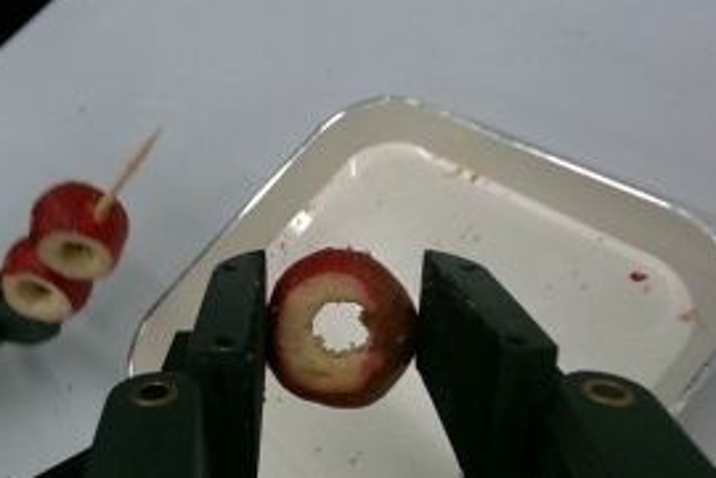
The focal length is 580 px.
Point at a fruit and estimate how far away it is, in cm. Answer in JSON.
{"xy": [343, 378], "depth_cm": 8.4}
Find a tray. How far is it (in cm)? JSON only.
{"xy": [404, 181], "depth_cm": 22.0}
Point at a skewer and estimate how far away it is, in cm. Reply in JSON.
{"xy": [110, 197], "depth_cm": 17.4}
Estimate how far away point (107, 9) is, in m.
0.409
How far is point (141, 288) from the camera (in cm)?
25.3
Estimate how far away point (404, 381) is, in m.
0.181
